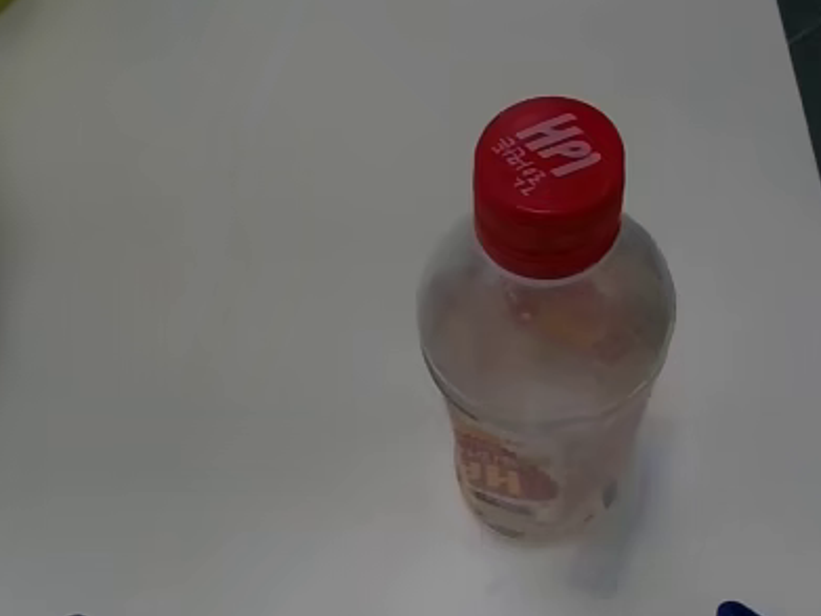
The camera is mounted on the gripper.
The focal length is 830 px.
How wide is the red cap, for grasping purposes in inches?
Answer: 1.2 inches wide.
